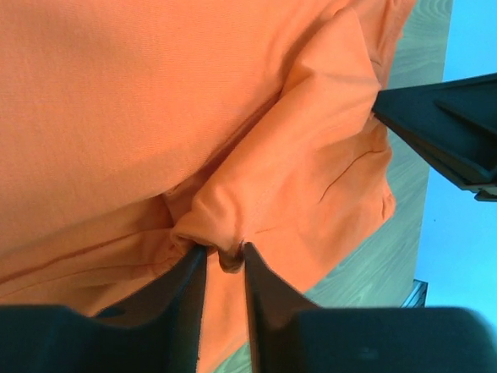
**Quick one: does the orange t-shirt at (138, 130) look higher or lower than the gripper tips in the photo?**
Higher

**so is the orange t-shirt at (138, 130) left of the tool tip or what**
Yep

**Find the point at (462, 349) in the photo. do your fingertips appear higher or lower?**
Higher

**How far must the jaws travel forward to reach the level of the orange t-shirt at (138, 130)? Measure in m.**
Roughly 0.023 m

